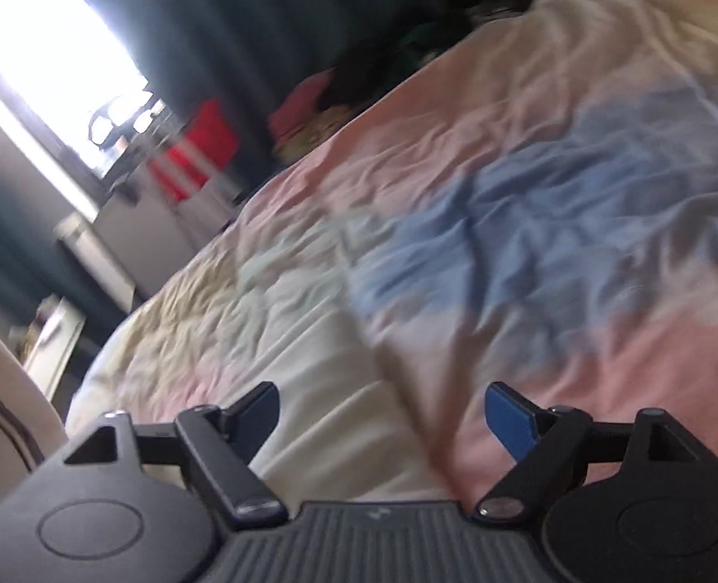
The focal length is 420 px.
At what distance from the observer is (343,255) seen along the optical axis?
1.352 ft

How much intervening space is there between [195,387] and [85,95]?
1.787 m

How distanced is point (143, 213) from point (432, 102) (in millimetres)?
1679

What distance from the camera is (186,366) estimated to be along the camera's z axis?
1.589ft

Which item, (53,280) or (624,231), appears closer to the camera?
(624,231)

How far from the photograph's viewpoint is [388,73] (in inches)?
43.47

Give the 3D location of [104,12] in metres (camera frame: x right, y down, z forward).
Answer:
(-1.017, -1.087, 1.114)

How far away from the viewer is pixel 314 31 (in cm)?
135.0

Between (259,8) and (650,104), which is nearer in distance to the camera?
(650,104)

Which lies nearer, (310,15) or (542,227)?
(542,227)

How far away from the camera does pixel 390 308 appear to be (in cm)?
32.3

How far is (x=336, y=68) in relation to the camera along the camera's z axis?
1260 mm

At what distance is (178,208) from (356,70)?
2.366ft

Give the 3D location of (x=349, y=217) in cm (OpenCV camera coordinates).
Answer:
(-1.0, -8.1, 44.8)

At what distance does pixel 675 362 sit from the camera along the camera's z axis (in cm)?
15.9

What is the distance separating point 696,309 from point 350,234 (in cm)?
32.9

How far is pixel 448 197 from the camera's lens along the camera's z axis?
0.370m
